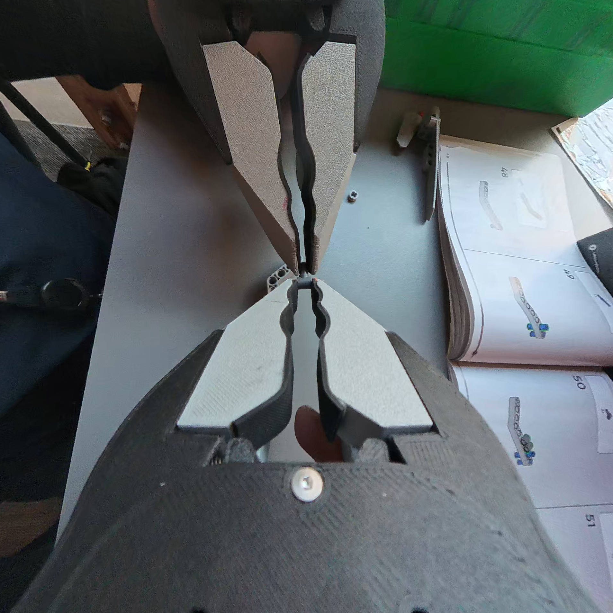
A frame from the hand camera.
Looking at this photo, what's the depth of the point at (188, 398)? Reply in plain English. Relative to the camera, the point at (188, 398) sits at a depth of 71 millimeters.
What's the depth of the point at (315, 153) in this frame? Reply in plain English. The point at (315, 153) is at a depth of 122 millimeters.
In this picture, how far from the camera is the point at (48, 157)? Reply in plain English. From where the picture was taken, the point at (48, 157) is about 914 millimeters away.
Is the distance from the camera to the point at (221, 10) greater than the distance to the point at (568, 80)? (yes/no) no
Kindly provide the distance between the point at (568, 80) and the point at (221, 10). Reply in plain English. The point at (221, 10) lies at a distance from the point at (568, 80) of about 289 millimeters.
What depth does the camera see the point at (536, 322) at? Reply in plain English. The distance between the lens and the point at (536, 322) is 174 millimeters.
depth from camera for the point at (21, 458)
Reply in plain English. The range from the camera to the point at (21, 458) is 237 millimeters.
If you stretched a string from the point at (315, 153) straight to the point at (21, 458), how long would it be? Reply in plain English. Measured point to point, the point at (315, 153) and the point at (21, 458) are 359 millimeters apart.
